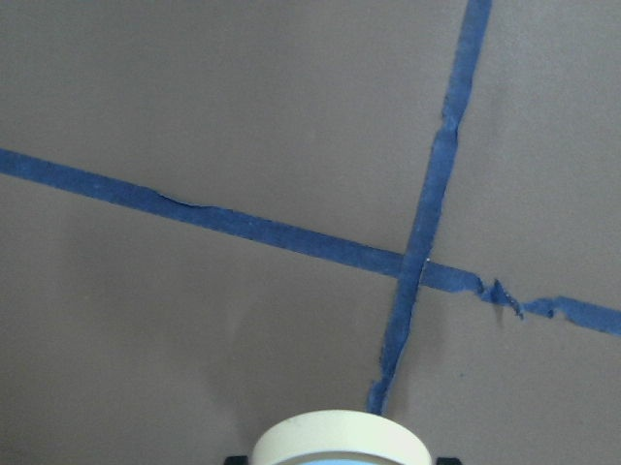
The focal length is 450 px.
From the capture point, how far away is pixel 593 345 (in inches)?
7.10

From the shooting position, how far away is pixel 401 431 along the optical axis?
0.448 ft

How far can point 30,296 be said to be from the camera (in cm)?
18.5

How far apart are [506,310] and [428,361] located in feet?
0.123

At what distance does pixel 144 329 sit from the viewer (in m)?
0.184

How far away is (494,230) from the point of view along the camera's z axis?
18.2 cm

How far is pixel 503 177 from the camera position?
18.3 cm

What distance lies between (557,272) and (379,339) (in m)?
0.076

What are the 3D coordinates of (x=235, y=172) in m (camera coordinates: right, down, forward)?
(-0.031, -0.026, 0.185)

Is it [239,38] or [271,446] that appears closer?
[271,446]

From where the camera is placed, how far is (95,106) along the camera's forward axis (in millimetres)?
187

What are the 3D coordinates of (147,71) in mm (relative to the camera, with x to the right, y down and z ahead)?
(-68, -68, 187)

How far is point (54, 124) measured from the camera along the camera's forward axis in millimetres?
187

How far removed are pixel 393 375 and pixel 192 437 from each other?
8.5cm

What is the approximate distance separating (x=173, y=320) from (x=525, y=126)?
163mm

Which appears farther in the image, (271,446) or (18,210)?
(18,210)

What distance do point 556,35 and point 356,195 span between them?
0.105 m

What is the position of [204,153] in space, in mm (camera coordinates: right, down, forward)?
(-44, -34, 185)

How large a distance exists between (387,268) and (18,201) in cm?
15.4

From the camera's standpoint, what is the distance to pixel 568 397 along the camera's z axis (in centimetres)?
18.0

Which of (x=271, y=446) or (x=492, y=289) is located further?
(x=492, y=289)
